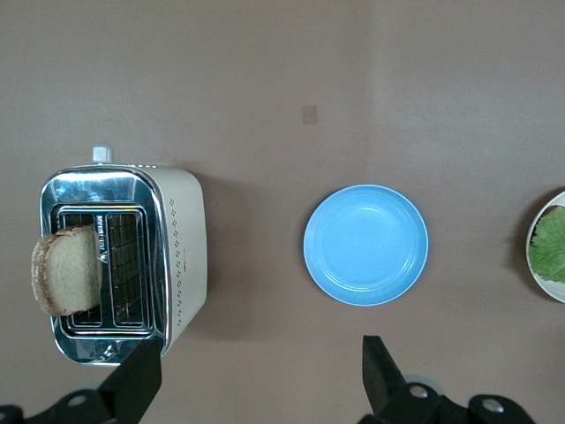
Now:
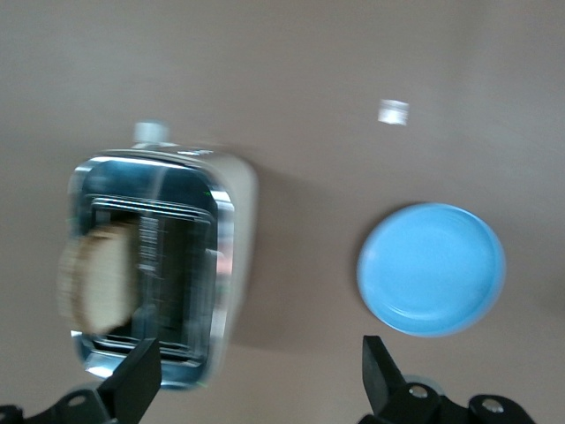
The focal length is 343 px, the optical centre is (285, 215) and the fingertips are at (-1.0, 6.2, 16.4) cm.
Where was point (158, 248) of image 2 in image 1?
[112, 241]
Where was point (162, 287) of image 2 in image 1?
[121, 275]
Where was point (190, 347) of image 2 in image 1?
[148, 324]
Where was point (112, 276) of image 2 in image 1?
[76, 268]
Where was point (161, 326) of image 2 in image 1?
[123, 309]
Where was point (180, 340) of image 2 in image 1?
[140, 320]
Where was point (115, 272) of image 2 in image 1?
[78, 264]
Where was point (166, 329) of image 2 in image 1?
[129, 312]
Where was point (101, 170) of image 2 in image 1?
[62, 183]
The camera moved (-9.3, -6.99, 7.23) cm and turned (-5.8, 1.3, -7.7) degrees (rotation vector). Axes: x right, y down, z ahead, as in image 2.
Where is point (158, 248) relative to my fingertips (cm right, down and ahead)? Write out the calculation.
Same point in image 1: (112, 241)
Lens distortion: small
With the camera's turn undone = (112, 241) rotated by (5.8, -1.3, 7.7) degrees = (102, 182)
Shift in y = 182 - 248 = -66 px
Pixels from centre = 182 - 215 = -33 px
Depth = (focal length * move down - pixels from centre * move ahead) / shift = (343 * (-6.99) - (-33) * 7.23) / (-66) = (-2397.57 - (-238.59)) / (-66) = -2158.98 / (-66) = 32.7 cm
Right of the camera = (x - centre x) * depth / focal length = (158 - 285) * 32.7 / 343 = -12.1 cm
Down from the camera = (y - centre y) * depth / focal length = (248 - 215) * 32.7 / 343 = 3.1 cm
Offset = (right, down, depth) - fingertips = (-12.1, 3.1, 32.7) - (-1.0, 6.2, 16.4) = (-11.1, -3.1, 16.3) cm
Between the fingers? no
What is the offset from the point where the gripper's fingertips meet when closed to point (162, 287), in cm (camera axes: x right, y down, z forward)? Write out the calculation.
Same point in image 1: (121, 275)
Lens distortion: small
With the camera's turn undone = (121, 275) rotated by (5.8, -1.3, 7.7) degrees = (109, 217)
Shift in y = 217 - 287 = -70 px
Pixels from centre = 217 - 215 = 2 px
Depth = (focal length * move down - pixels from centre * move ahead) / shift = (343 * (-6.99) - 2 * 7.23) / (-70) = (-2397.57 - 14.46) / (-70) = -2412.03 / (-70) = 34.5 cm
Right of the camera = (x - centre x) * depth / focal length = (162 - 285) * 34.5 / 343 = -12.4 cm
Down from the camera = (y - centre y) * depth / focal length = (287 - 215) * 34.5 / 343 = 7.2 cm
Offset = (right, down, depth) - fingertips = (-12.4, 7.2, 34.5) - (-1.0, 6.2, 16.4) = (-11.4, 1.0, 18.1) cm
Between the fingers? no
